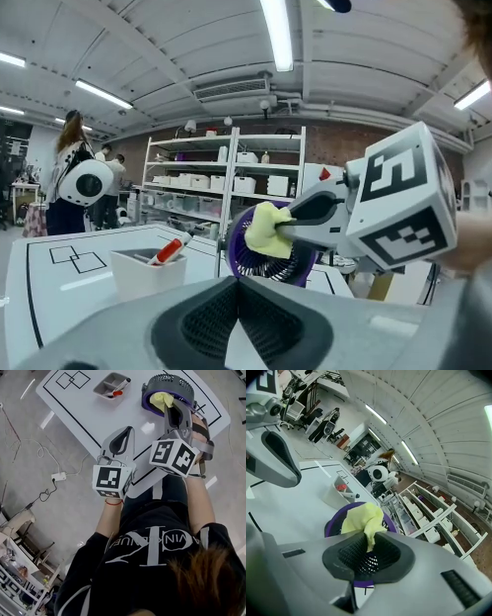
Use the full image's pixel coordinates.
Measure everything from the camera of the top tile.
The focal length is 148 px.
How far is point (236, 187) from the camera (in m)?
2.184
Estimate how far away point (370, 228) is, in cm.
8.4
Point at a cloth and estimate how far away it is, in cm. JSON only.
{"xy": [265, 227], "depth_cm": 20.8}
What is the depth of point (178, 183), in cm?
255.8
